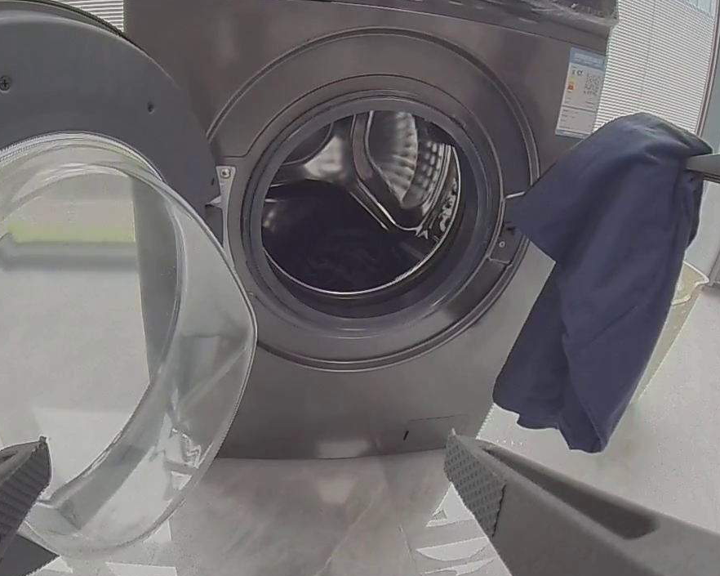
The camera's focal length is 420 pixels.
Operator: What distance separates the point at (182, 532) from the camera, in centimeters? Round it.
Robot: 58 cm
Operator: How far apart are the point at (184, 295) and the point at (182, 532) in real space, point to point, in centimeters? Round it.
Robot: 46 cm
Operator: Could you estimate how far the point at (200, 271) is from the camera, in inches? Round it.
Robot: 13 in
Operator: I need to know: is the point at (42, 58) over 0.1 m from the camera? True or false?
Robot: true
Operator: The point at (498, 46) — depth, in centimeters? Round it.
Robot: 44 cm
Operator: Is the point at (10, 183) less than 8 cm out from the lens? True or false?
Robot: false
